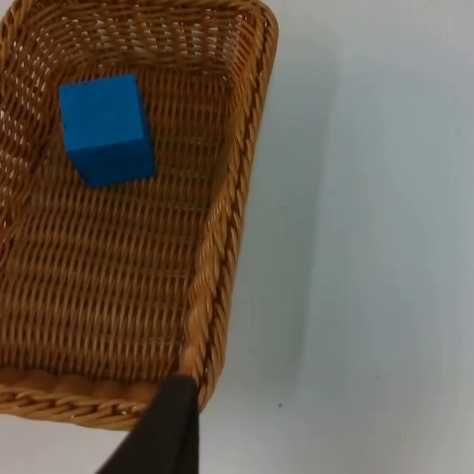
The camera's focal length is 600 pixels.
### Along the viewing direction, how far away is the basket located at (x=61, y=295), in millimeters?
396 millimeters

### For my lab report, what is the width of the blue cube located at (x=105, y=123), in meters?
0.05 meters

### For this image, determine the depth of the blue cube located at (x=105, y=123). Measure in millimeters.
379 millimeters

